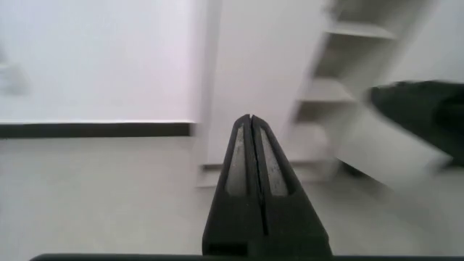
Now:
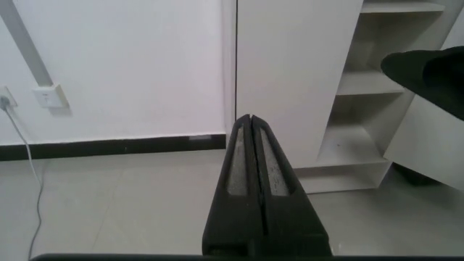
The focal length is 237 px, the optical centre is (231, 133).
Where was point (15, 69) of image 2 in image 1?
out of view
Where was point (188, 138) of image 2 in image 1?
[156, 125]
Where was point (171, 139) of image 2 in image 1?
[139, 125]
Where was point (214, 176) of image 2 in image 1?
[181, 165]
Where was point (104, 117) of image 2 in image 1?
[66, 100]
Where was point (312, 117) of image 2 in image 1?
[276, 122]
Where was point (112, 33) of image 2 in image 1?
[75, 14]
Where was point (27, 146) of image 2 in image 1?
out of view
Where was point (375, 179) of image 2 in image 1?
[325, 173]
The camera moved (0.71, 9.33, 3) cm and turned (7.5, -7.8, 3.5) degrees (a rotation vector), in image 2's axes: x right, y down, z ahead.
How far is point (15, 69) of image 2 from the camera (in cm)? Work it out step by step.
Same point in image 1: out of view, so can't triangulate
Estimated depth: about 78.6 cm
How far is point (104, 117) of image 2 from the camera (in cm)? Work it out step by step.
Same point in image 1: (66, 100)
Lens distortion: small
With the camera's turn undone = (66, 100) rotated by (-7.5, 7.8, -3.5) degrees = (110, 141)
Parallax in y = 141 - 117 = 24 px
Pixels from centre = 141 - 133 = 8 px
Depth = (focal length * move down - pixels from centre * move ahead) / parallax = (237 * 9.33 - 8 * 3) / 24 = (2211.21 - 24) / 24 = 2187.21 / 24 = 91.1 cm
